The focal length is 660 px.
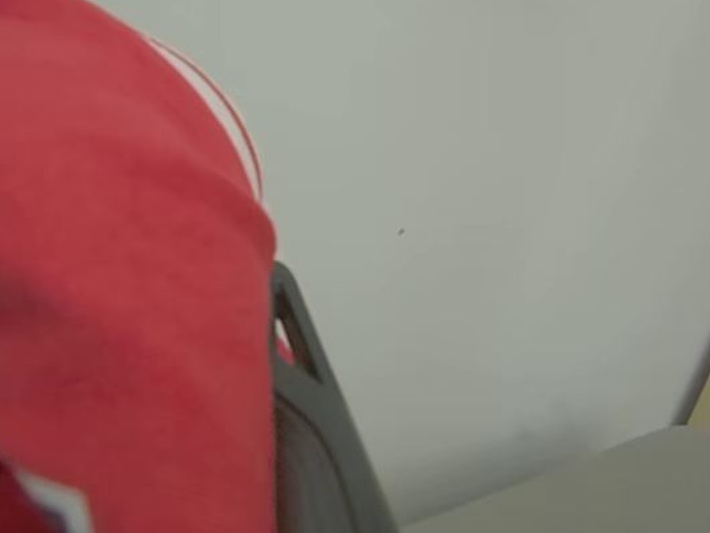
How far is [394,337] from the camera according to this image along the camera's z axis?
50.6 cm

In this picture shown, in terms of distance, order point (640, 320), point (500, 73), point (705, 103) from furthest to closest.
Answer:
point (640, 320), point (705, 103), point (500, 73)

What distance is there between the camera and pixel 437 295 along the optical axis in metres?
0.512

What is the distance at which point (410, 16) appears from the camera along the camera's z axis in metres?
0.400

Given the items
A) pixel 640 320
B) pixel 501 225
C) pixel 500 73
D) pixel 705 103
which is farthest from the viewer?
pixel 640 320

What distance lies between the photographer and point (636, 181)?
0.581 metres

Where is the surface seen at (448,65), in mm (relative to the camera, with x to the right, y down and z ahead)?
(57, -129, 430)

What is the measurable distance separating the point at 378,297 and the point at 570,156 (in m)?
0.186

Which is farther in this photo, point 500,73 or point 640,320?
point 640,320

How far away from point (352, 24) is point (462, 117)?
0.111m

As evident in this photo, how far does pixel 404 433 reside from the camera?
556mm

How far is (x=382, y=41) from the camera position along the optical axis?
397 millimetres

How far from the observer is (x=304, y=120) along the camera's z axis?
1.283 ft

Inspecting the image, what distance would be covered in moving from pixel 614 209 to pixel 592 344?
134 millimetres

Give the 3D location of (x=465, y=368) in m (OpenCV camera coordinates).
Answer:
(0.086, 0.083, 0.566)

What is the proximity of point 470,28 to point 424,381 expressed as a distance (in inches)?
10.67

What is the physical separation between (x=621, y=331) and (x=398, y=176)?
33.0 centimetres

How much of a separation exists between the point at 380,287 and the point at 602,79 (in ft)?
0.735

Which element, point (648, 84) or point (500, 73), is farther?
point (648, 84)

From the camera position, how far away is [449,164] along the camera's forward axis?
0.465 metres

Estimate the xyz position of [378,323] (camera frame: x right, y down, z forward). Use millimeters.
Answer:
(14, 41, 491)

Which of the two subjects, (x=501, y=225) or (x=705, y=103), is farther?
(x=705, y=103)

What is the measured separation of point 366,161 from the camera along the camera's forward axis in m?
0.426
